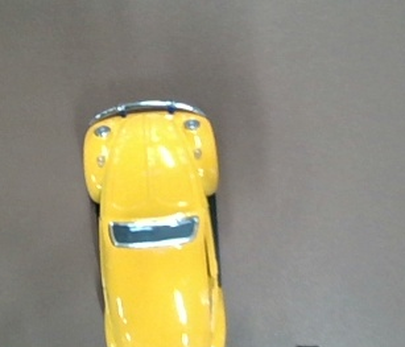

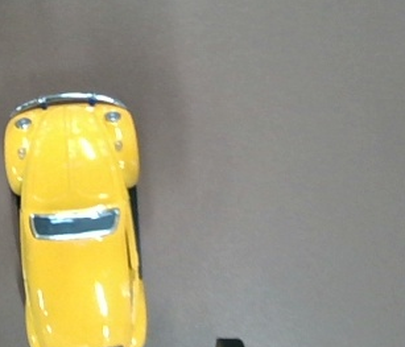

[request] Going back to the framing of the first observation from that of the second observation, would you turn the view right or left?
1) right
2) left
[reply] 2
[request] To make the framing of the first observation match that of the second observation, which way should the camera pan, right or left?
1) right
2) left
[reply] 1
